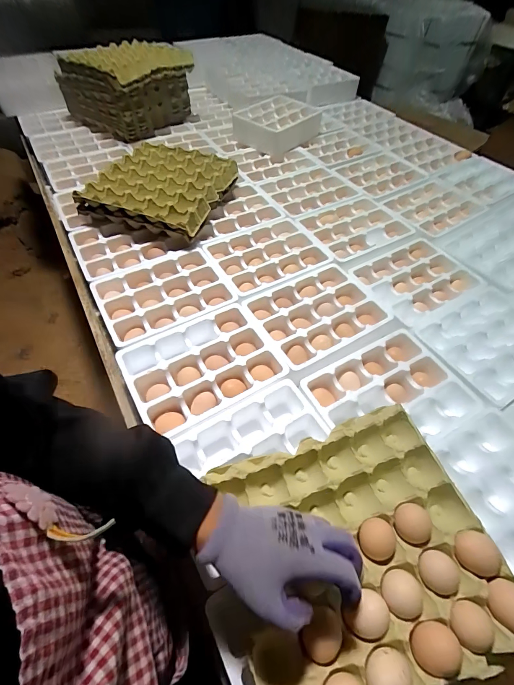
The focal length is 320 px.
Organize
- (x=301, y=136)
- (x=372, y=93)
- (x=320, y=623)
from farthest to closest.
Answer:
1. (x=372, y=93)
2. (x=301, y=136)
3. (x=320, y=623)

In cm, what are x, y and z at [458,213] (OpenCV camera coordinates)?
(55.3, -35.4, 88.3)

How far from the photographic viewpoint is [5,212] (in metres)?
2.023

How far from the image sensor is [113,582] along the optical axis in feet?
0.806

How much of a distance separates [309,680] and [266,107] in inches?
53.15

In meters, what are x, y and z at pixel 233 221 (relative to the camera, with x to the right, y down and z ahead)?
(-0.060, -0.305, 0.809)

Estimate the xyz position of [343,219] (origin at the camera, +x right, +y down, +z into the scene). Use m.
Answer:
(0.223, -0.314, 0.824)

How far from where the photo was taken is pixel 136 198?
0.734 metres

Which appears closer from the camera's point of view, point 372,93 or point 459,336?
point 459,336

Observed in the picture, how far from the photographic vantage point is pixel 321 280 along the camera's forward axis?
70.5 cm

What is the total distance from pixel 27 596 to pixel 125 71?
4.238 feet

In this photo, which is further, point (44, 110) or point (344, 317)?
point (44, 110)

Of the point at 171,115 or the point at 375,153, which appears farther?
the point at 171,115

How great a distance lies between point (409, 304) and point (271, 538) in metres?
0.554

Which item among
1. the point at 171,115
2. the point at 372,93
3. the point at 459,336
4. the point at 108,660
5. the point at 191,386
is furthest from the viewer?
the point at 372,93

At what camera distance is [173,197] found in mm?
749

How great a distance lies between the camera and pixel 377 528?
37.4 cm

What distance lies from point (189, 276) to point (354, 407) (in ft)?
1.368

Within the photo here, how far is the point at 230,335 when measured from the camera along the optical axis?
0.587 m

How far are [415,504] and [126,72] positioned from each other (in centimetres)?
132.3

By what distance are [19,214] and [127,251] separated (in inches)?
74.06

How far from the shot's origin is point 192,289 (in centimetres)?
65.3

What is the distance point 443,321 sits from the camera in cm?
63.3
